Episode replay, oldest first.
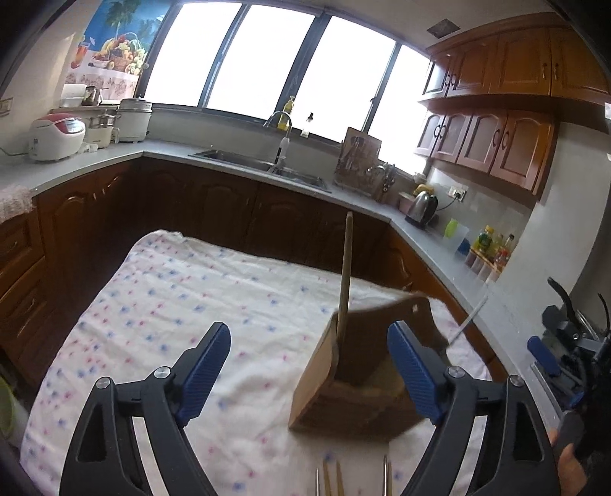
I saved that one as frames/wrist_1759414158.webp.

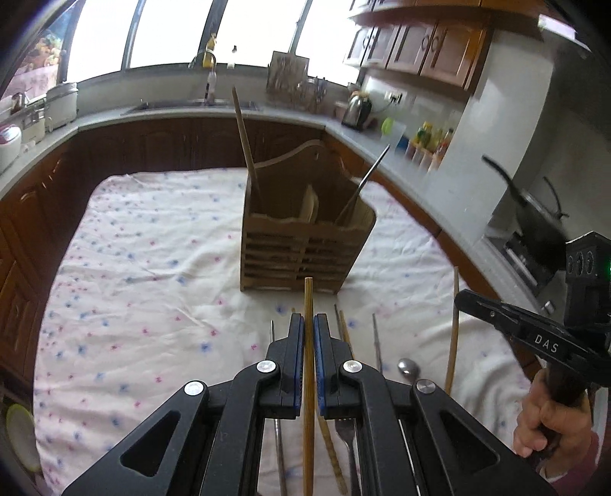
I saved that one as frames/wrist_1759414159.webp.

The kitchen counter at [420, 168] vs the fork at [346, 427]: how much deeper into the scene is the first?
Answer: 771 millimetres
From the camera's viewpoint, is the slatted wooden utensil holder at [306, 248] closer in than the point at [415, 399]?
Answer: no
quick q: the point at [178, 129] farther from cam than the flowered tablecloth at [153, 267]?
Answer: yes
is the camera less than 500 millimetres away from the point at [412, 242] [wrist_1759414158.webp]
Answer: no
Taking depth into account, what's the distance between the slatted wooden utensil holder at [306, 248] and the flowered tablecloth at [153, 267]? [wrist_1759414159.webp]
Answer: 218 millimetres
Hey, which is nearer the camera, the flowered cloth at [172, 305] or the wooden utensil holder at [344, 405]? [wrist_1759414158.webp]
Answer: the wooden utensil holder
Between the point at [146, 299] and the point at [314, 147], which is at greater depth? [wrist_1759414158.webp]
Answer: the point at [314, 147]
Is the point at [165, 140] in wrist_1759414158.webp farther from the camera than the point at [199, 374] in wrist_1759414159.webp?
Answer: yes
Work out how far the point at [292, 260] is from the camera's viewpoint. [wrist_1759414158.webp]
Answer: 1321 millimetres
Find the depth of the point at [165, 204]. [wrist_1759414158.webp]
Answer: 1090 millimetres
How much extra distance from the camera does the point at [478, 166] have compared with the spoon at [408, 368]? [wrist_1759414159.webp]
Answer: 431 millimetres
